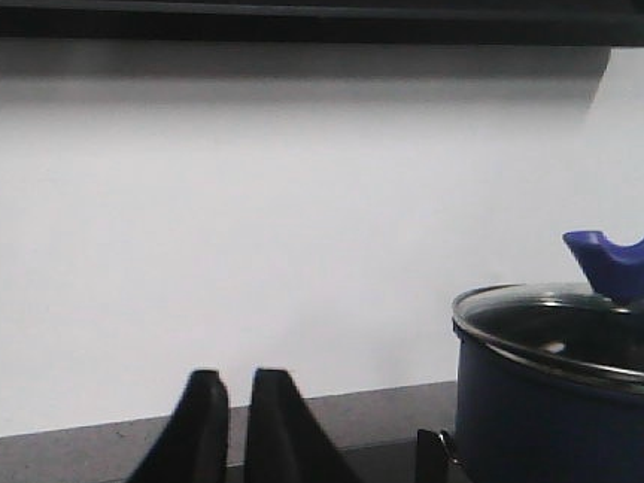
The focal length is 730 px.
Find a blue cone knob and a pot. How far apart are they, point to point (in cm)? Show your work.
Blue cone knob: pixel (625, 273), depth: about 36.6 cm
Pot: pixel (586, 415), depth: about 32.9 cm
Offset across the image: about 7.0 cm
Depth offset = 36.6 - 32.9 = 3.7 cm
Total distance = sqrt(offset across the image^2 + depth offset^2) = sqrt(7.0^2 + 3.7^2) = 7.9 cm
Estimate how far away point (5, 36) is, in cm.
47.6
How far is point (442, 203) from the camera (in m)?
0.656
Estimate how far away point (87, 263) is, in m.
0.581
